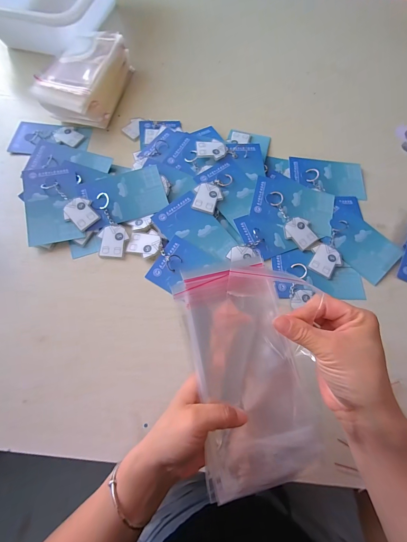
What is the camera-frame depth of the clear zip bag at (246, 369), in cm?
25.3
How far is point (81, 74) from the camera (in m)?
0.497
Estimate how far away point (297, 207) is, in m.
0.432
